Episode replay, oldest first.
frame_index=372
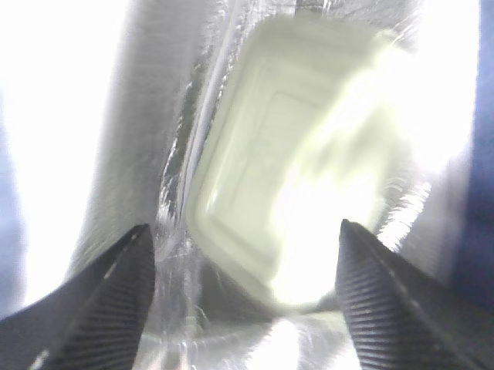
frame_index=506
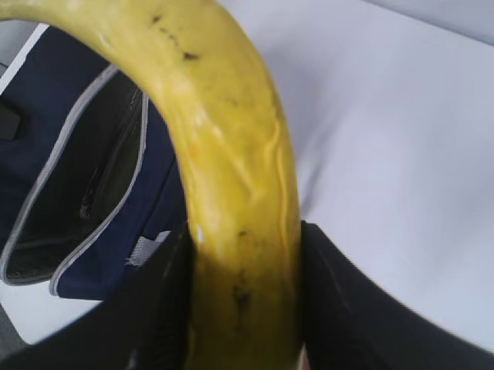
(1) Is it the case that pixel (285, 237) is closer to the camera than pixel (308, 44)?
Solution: Yes.
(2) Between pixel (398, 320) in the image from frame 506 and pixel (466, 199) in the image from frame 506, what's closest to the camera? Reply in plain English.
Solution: Pixel (398, 320) in the image from frame 506, by the look of it.
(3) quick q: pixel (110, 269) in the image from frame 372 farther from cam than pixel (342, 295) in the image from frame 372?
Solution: No.
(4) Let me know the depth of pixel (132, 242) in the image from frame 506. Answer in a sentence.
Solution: The depth is 11.5 inches.
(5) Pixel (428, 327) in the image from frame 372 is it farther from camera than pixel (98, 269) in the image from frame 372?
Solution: No.
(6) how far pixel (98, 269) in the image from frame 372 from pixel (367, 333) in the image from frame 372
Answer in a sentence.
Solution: I'd say 2.7 inches.
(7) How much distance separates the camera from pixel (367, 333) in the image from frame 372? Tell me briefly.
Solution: 3.8 inches from the camera.
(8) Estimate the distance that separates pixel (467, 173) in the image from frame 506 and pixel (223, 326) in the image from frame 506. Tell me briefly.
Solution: Around 13.0 inches, point to point.
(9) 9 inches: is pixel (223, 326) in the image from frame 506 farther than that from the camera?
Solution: No.
